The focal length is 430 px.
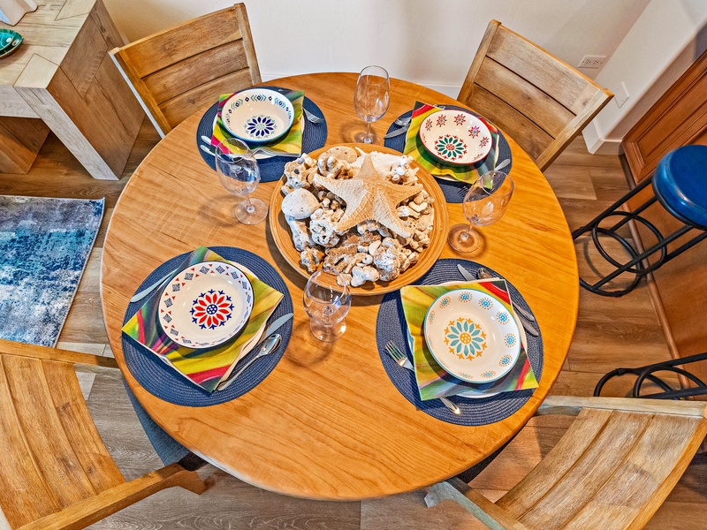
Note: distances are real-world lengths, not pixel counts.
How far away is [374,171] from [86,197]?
182 centimetres

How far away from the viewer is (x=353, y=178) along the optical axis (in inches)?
43.8

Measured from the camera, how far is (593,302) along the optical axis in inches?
80.0

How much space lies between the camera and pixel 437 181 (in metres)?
1.31

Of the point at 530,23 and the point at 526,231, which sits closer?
the point at 526,231

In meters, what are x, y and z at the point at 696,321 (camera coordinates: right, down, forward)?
(1.43, 0.23, 1.84)

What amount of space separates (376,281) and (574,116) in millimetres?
932

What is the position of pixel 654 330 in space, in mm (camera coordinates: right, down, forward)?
(1351, 296, 1975)

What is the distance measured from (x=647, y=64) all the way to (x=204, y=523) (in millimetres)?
2742

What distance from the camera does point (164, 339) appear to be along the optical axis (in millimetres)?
1009

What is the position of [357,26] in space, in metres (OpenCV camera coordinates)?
(0.02, -1.23, 2.23)

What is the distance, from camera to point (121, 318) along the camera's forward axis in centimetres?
104

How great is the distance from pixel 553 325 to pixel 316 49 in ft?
6.44

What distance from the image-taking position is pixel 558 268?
117cm

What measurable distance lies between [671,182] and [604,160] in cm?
100

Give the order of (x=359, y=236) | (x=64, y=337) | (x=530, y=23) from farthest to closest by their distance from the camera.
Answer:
(x=530, y=23) > (x=64, y=337) > (x=359, y=236)

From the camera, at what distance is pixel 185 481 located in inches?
43.7

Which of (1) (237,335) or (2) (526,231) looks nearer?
(1) (237,335)

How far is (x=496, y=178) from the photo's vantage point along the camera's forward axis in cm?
124

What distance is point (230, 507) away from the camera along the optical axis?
5.11 feet

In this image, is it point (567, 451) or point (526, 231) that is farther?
point (526, 231)

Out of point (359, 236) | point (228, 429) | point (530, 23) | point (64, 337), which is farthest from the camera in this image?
point (530, 23)

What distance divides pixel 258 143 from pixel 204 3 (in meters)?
1.33
